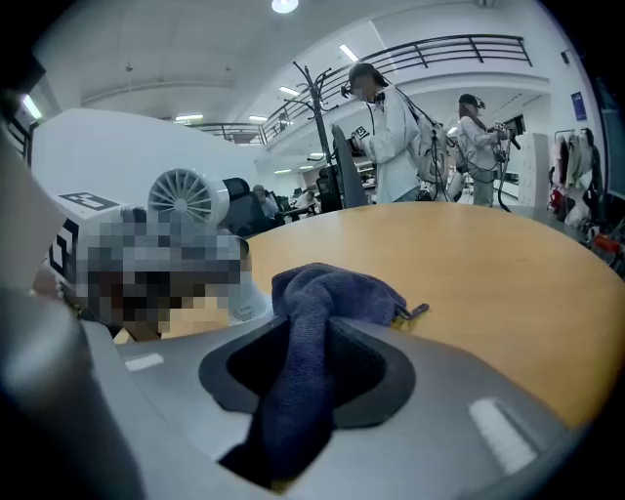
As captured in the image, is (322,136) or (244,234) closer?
(322,136)

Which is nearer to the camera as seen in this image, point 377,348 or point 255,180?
point 377,348

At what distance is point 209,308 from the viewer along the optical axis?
19.6 centimetres

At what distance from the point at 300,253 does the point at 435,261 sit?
0.783ft

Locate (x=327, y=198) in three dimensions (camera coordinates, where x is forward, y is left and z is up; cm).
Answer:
(212.0, -22.9, 69.5)

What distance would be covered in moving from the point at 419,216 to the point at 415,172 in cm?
51.3

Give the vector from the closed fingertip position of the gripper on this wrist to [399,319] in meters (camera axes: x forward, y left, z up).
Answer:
(0.009, -0.088, -0.016)

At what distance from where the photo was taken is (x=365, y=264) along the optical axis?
0.672 ft

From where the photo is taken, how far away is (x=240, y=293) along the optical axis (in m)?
0.134

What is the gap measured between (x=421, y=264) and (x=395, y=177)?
0.696 m

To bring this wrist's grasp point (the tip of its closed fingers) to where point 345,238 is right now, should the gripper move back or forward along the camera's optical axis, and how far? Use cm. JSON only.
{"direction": "forward", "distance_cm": 20.8}

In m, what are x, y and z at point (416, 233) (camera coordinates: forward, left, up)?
(0.240, -0.194, 0.022)

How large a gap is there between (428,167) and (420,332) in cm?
86.4

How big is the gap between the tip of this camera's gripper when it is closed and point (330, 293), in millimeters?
27

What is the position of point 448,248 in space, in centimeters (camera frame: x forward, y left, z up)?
(16.7, -19.6, -0.4)

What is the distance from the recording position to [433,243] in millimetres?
193

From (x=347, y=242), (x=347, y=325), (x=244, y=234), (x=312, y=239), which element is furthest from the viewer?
(x=244, y=234)

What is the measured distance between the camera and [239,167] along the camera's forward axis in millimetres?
2413

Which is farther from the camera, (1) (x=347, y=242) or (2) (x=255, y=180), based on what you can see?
(2) (x=255, y=180)

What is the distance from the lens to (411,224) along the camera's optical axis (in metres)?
0.286

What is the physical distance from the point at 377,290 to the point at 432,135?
2.920 ft

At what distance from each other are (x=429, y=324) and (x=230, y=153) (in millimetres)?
3196

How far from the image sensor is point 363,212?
1.625 feet

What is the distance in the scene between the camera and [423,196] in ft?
2.170

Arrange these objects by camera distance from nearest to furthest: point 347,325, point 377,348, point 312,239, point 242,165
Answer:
point 377,348, point 347,325, point 312,239, point 242,165

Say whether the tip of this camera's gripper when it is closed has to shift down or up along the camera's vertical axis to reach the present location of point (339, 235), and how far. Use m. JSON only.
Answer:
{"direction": "up", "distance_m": 0.076}

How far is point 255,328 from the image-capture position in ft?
0.251
